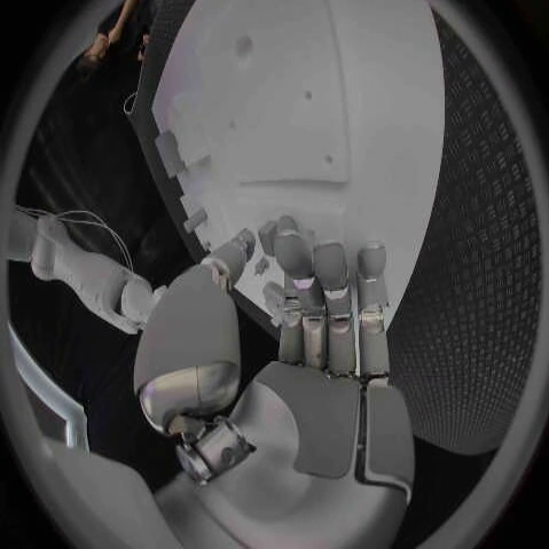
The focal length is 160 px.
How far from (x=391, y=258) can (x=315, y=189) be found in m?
0.06

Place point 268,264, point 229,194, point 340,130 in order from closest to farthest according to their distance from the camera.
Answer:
point 340,130
point 229,194
point 268,264

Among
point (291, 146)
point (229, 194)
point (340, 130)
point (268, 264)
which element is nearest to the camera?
point (340, 130)

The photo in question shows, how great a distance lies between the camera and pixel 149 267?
837 millimetres

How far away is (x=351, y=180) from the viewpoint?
0.08 metres

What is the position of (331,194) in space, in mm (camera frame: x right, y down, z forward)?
(37, -42, 93)

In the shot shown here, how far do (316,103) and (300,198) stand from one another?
0.06 m

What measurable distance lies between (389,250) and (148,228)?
1.01 meters

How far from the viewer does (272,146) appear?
0.09 metres

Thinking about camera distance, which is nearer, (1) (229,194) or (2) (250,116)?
(2) (250,116)

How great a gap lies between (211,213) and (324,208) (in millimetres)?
173

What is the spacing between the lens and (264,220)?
0.485 ft

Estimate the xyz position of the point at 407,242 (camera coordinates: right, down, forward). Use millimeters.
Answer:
(81, -16, 74)

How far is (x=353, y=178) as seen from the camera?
0.08 meters

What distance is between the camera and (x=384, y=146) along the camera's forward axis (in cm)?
5.7

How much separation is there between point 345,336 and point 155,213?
94.2 centimetres

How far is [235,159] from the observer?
123 mm

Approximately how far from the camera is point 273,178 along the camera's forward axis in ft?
0.35

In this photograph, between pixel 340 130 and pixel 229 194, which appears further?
pixel 229 194

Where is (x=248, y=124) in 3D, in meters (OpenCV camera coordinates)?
(-0.020, -0.088, 0.094)

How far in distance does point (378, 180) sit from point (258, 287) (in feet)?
0.77

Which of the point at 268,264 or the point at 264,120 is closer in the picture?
the point at 264,120

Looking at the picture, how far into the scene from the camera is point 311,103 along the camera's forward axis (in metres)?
0.06
